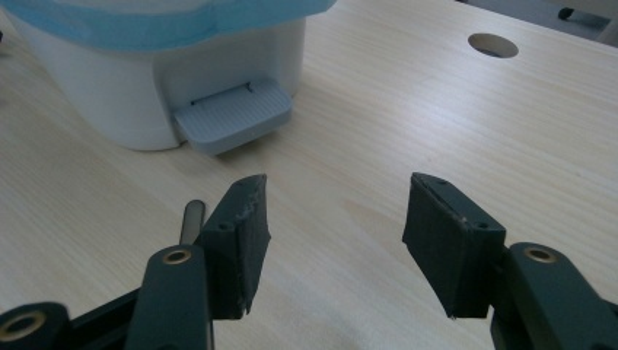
Subtracting the depth of the surface at (462, 296) from that of the surface at (98, 51) gives 3 inches.
The photo places the surface at (57, 145) at a depth of 8 inches.
From the viewpoint of this photo, the surface at (586, 79) is 12 inches away.
The surface at (490, 207) appears at a camera distance of 8 inches.
The range from the camera to the surface at (502, 194) is 8 inches.
The z-distance from the camera to the surface at (50, 204) is 7 inches.
